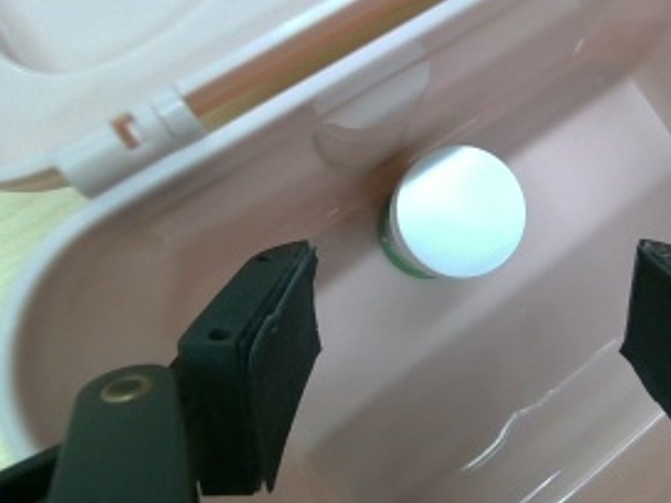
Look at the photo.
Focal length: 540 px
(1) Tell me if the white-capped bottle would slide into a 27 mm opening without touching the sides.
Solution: nope
